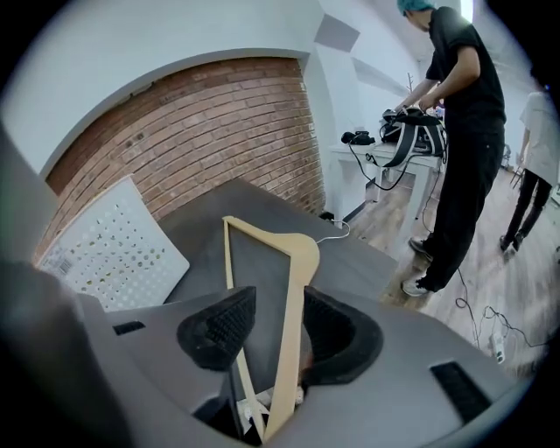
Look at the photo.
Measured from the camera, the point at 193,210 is fifty-three centimetres away.
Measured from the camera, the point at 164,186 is fifty-six centimetres away.
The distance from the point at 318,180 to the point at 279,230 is one hundred centimetres.
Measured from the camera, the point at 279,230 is twenty-seven centimetres away.
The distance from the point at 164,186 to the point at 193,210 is twenty-seven centimetres.
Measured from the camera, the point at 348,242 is twenty centimetres away.
